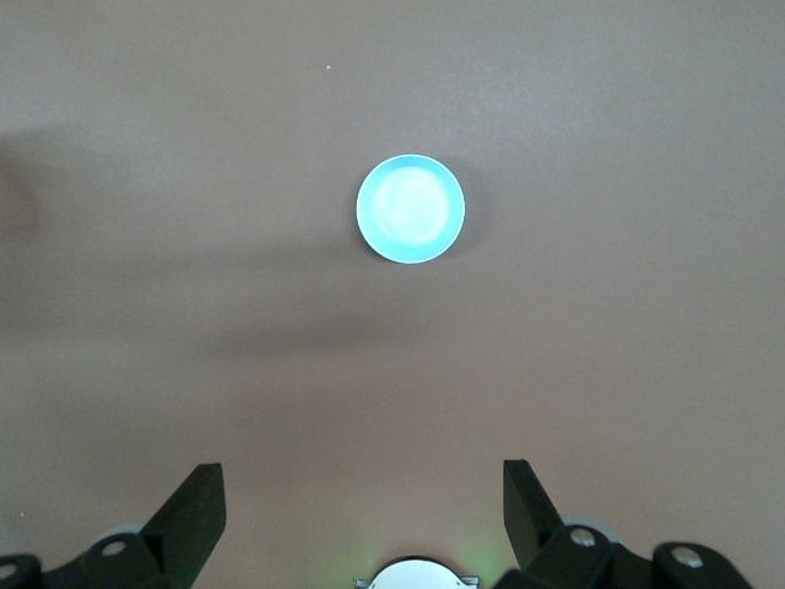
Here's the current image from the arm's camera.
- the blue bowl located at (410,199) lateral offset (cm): right 3.2
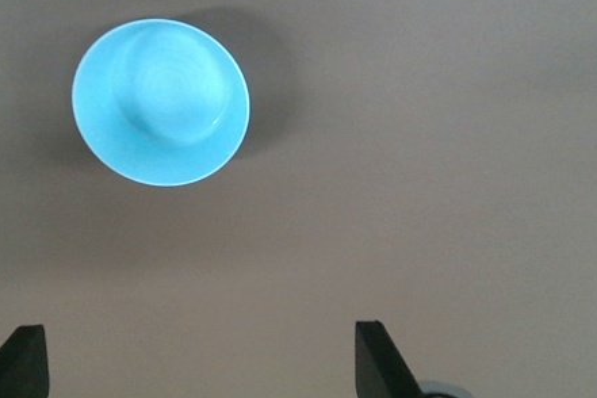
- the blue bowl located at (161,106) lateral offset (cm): left 4.3
